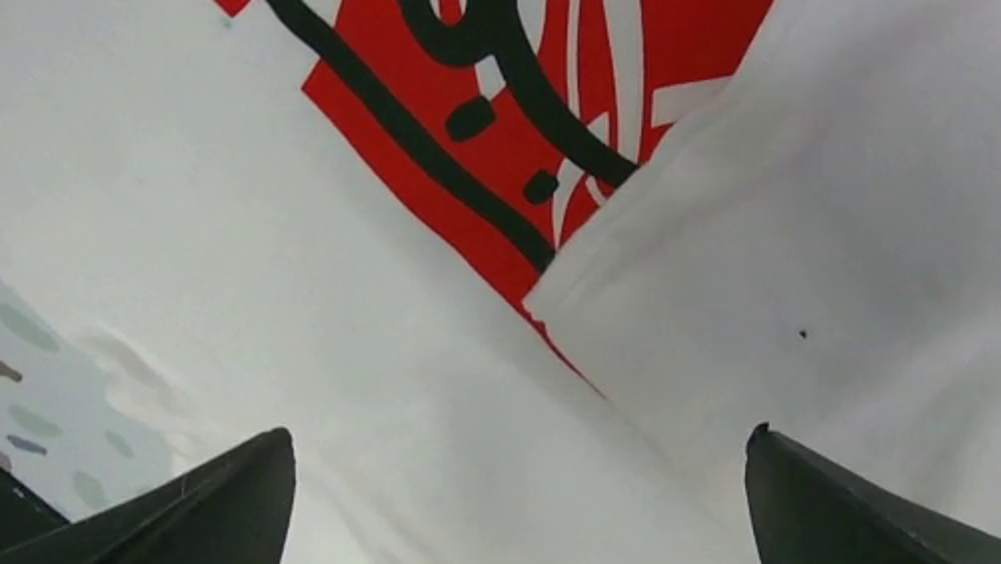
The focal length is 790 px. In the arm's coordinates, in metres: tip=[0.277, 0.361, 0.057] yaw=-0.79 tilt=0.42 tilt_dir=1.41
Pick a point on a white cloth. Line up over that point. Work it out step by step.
White cloth: pixel (880, 255)
Spot straight below the gripper: (568, 329)
Gap right in the picture ≈ 0.064 m
Gap up in the picture ≈ 0.027 m
Picture right, in the arm's axes = (cos(yaw), sin(yaw)) = (cos(-0.79), sin(-0.79)) = (0.704, -0.710)
Picture up, in the arm's axes = (-sin(yaw), cos(yaw)) = (0.710, 0.704)
Move = gap right * picture right + gap up * picture up = 0.064 * (0.704, -0.710) + 0.027 * (0.710, 0.704) = (0.064, -0.026) m
Goal = tip + move = (0.277, 0.361) + (0.064, -0.026) = (0.341, 0.335) m
Length of the move = sqrt(0.064^2 + (-0.026)^2) = 0.069 m
Lined up before moving (within 0.02 m)? 0.069 >= 0.02, so no
